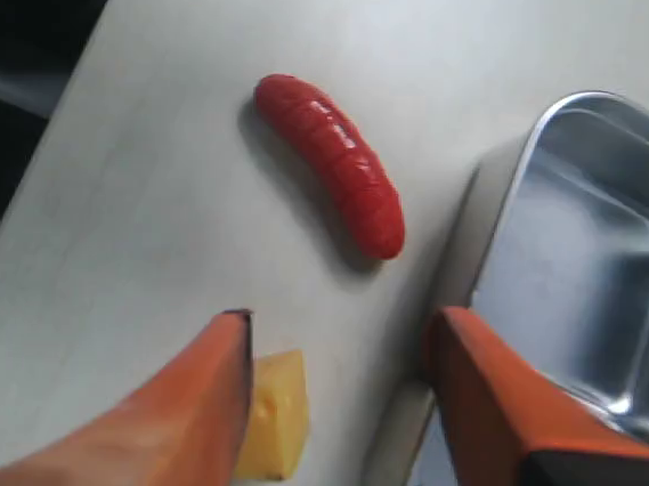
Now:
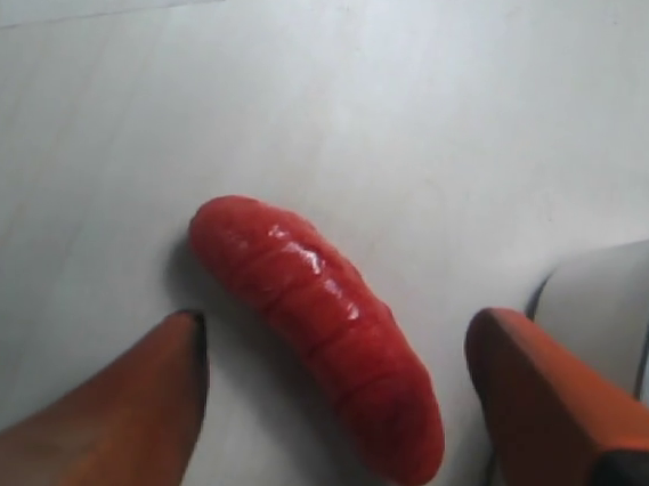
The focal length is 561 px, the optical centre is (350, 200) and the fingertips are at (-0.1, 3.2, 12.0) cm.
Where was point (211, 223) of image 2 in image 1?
[267, 88]
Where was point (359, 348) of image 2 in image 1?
[354, 166]
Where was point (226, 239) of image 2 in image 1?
[275, 97]
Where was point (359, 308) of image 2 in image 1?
[354, 143]
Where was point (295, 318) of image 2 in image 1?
[315, 147]
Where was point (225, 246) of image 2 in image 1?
[274, 101]
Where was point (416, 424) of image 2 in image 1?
[388, 217]
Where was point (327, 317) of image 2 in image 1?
[335, 147]
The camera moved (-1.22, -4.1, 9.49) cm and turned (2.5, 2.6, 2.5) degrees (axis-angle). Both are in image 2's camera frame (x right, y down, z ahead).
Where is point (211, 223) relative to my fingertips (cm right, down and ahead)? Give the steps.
In image 1: (267, 88)
Lens distortion: small
Without the rotation = (267, 88) rotated by (-2.5, -2.6, -2.5) degrees = (237, 117)
Disparity in y = 117 - 223 = -106 px
Pixels from centre = 117 - 200 = -83 px
Depth = (focal length * move down - pixels from centre * move ahead) / disparity = (561 * (-4.1) - (-83) * 9.49) / (-106) = (-2300.1 - (-787.67)) / (-106) = -1512.43 / (-106) = 14.3 cm
Right of the camera = (x - centre x) * depth / focal length = (211 - 350) * 14.3 / 561 = -3.5 cm
Down from the camera = (y - centre y) * depth / focal length = (223 - 200) * 14.3 / 561 = 0.6 cm
From the fingertips = (right, down, depth) - fingertips = (-3.5, 0.6, 14.3) - (-0.1, 3.2, 12.0) = (-3.4, -2.6, 2.3) cm
Would the fingertips close on that exact spot? no
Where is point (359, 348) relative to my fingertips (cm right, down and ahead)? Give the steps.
In image 1: (354, 166)
Lens distortion: small
Without the rotation = (354, 166) rotated by (-2.5, -2.6, -2.5) degrees = (328, 191)
Disparity in y = 191 - 348 = -157 px
Pixels from centre = 191 - 200 = -9 px
Depth = (focal length * move down - pixels from centre * move ahead) / disparity = (561 * (-4.1) - (-9) * 9.49) / (-157) = (-2300.1 - (-85.41)) / (-157) = -2214.69 / (-157) = 14.1 cm
Right of the camera = (x - centre x) * depth / focal length = (359 - 350) * 14.1 / 561 = 0.2 cm
Down from the camera = (y - centre y) * depth / focal length = (348 - 200) * 14.1 / 561 = 3.7 cm
From the fingertips = (right, down, depth) - fingertips = (0.2, 3.7, 14.1) - (-0.1, 3.2, 12.0) = (0.3, 0.5, 2.1) cm
Would the fingertips close on that exact spot? no
